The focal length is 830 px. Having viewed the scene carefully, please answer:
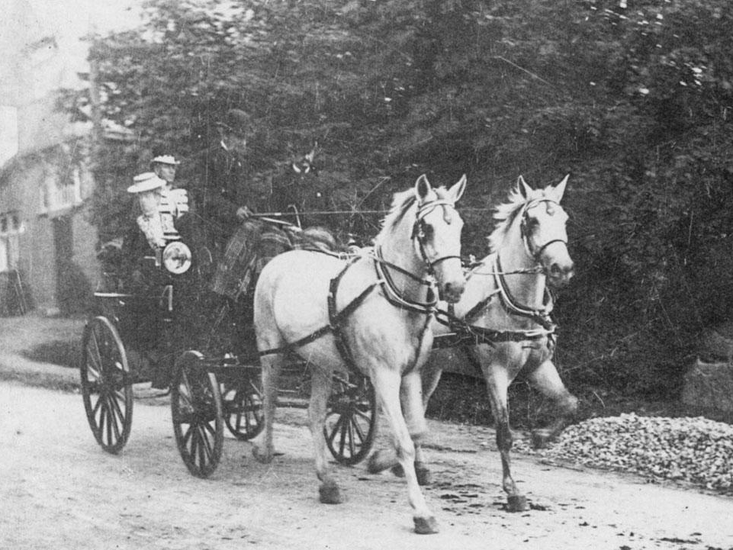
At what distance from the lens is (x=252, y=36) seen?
8618 millimetres

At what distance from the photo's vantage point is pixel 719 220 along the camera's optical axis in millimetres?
7940

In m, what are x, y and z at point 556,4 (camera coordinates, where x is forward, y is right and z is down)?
(7.16, 1.64, -2.34)

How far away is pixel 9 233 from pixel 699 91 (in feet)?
19.1

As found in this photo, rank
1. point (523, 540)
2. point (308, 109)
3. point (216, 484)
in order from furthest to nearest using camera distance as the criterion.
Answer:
point (308, 109)
point (216, 484)
point (523, 540)

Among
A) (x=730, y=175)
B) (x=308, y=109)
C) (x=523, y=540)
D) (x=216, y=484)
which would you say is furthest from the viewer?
(x=308, y=109)

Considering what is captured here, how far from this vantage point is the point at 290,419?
9.17 m

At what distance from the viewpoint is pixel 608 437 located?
736cm

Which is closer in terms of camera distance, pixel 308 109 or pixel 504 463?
pixel 504 463

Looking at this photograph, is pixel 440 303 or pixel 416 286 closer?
pixel 416 286

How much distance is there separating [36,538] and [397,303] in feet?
8.20

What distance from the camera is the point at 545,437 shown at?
6238 millimetres

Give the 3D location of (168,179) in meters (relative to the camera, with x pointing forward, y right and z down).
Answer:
(7.53, -1.79, -0.87)

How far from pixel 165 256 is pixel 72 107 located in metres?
1.36

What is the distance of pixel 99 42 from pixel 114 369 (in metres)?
2.62

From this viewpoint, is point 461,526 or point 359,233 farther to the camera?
point 359,233

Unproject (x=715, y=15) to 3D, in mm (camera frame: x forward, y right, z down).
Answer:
(6952, 2928, -2174)

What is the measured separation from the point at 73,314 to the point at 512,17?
16.0 ft

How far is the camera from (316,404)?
20.4 feet

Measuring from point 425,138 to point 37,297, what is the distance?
4.14 m

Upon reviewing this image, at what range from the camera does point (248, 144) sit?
855cm

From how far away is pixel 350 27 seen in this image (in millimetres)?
8617

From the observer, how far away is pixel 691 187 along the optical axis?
7659 mm
